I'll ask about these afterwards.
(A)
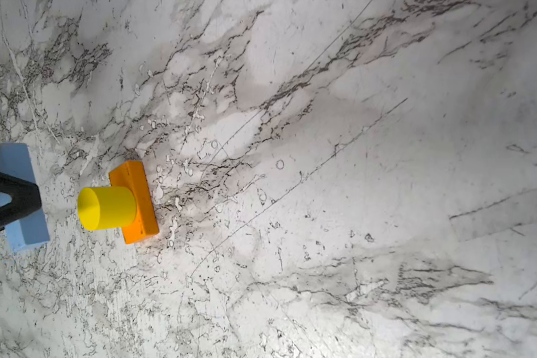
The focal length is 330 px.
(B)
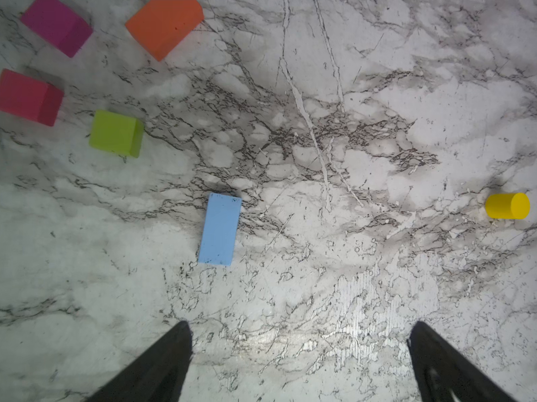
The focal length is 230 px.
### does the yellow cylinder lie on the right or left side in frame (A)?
Left

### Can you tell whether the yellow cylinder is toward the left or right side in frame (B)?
Right

